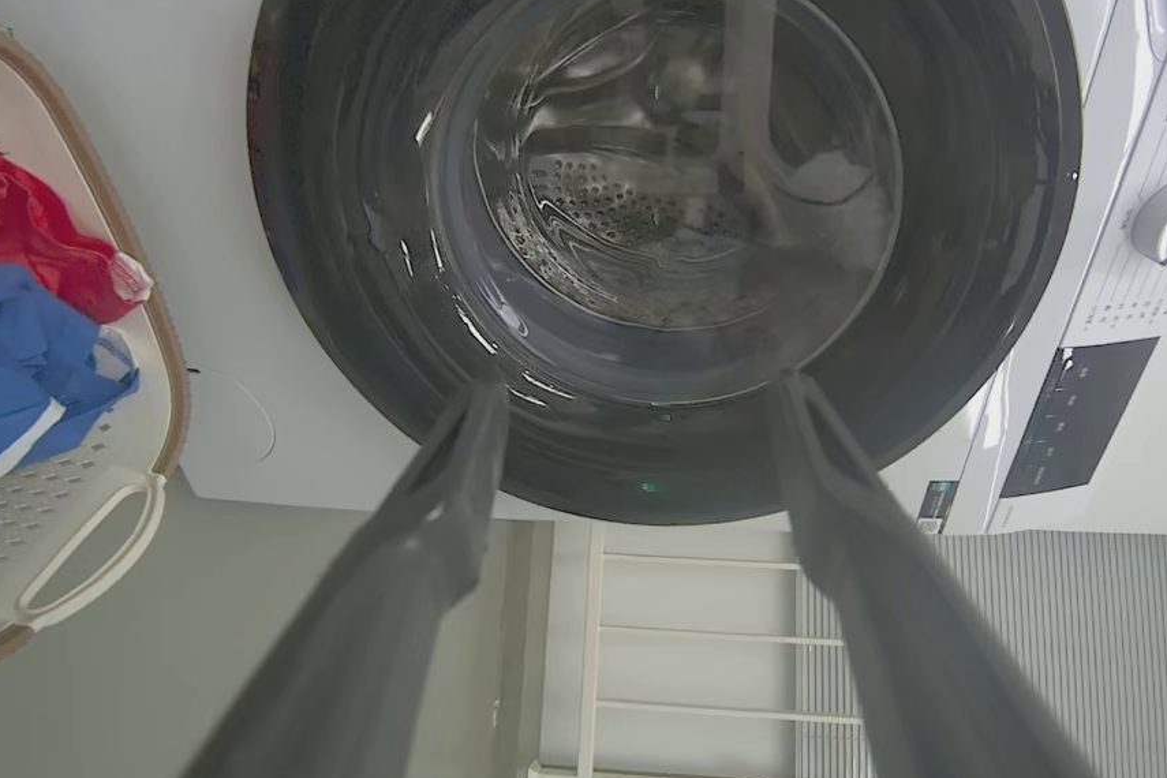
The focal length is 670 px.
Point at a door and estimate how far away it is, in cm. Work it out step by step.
Pixel: (344, 219)
Opposite edges: (257, 201), (1072, 201)
Size in the image = 1072 - 257 = 815 px
Physical size ≈ 49.6 cm
Distance from the camera = focal length × physical size / size in the image = 670 × 49.6 / 815 = 40.8 cm
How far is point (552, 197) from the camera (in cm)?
49.2
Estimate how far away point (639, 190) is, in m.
0.48
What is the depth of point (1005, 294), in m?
0.42
